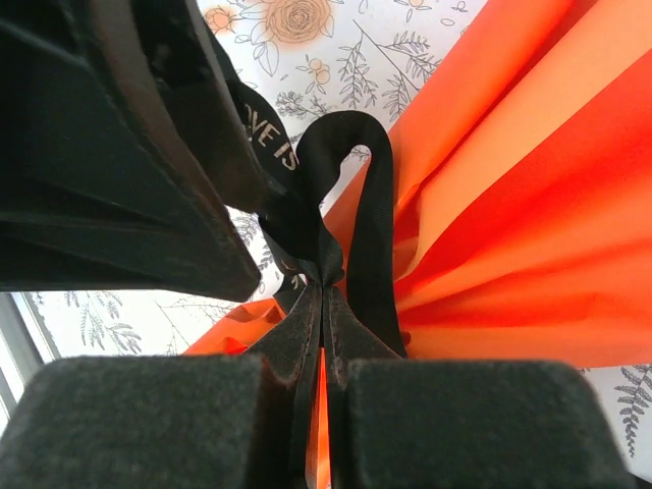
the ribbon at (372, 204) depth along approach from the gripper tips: 39 millimeters.
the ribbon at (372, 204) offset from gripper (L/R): Right: 20 millimeters.
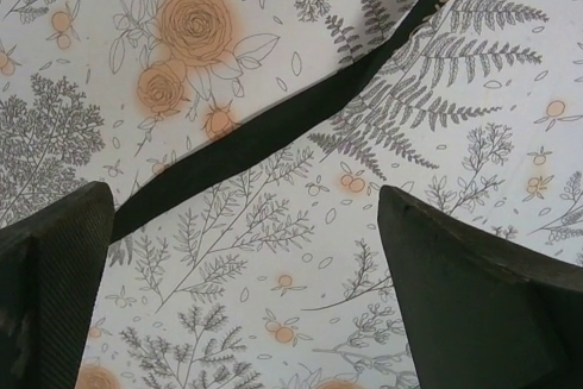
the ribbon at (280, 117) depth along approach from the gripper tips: 91 millimeters.
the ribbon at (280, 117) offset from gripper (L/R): Right: 20 millimeters.
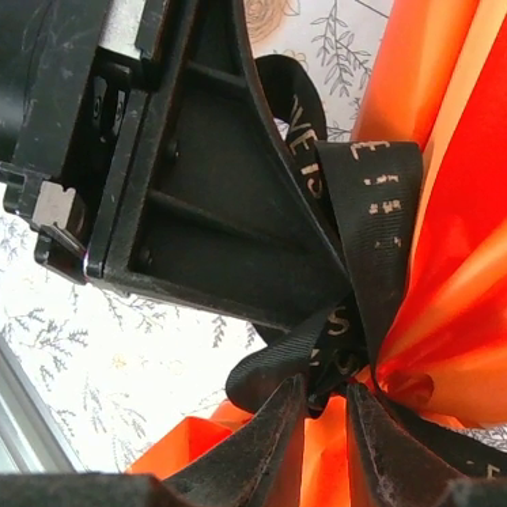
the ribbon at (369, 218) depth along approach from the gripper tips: 39 millimeters.
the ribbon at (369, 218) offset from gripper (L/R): Right: 12 millimeters.
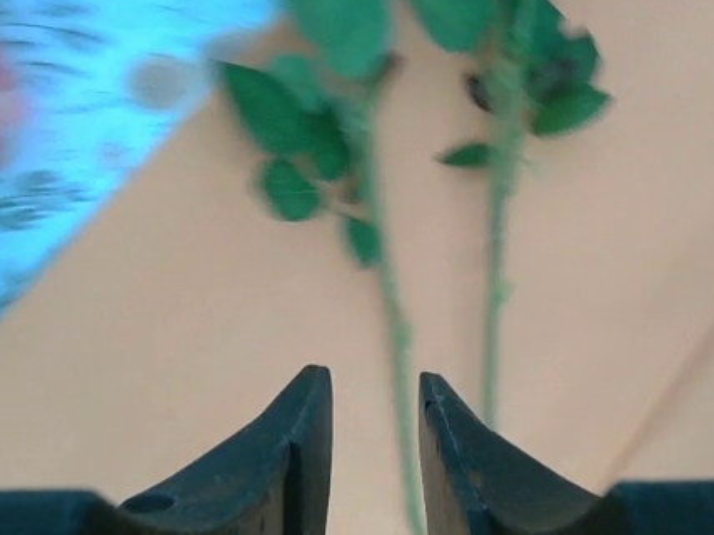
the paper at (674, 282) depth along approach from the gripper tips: 155 millimeters.
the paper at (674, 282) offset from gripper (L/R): Right: 163 millimeters.
